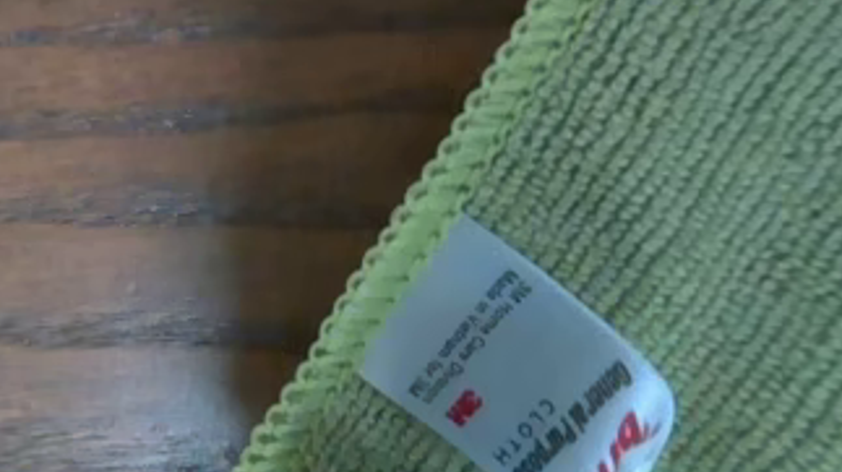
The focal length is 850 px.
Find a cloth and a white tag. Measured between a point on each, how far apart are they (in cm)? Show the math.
Cloth: at (825, 134), depth ≈ 8.3 cm
White tag: at (496, 355), depth ≈ 8.9 cm
Difference in the image plane ≈ 3.9 cm
Depth difference = 8.9 - 8.3 = 0.6 cm
Total distance = sqrt(difference in the image plane^2 + depth difference^2) = sqrt(3.9^2 + 0.6^2) = 3.9 cm
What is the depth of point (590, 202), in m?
0.087
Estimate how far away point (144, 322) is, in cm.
9.9
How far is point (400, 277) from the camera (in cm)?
8.9
